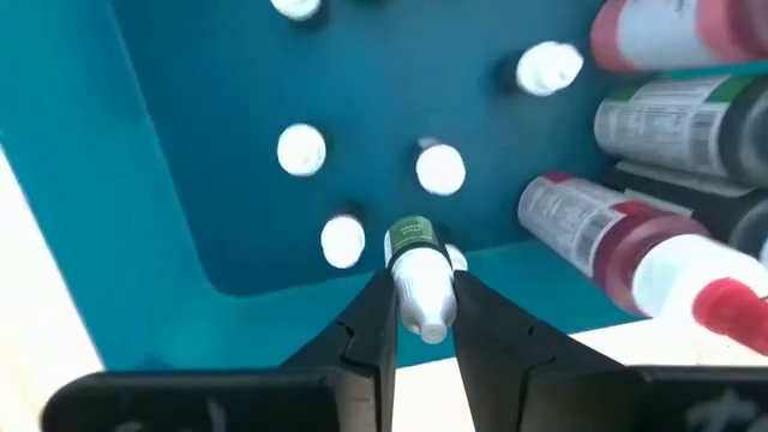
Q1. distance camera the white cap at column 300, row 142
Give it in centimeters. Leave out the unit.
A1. 14.5

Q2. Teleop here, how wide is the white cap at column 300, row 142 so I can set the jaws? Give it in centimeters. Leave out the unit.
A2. 1.8

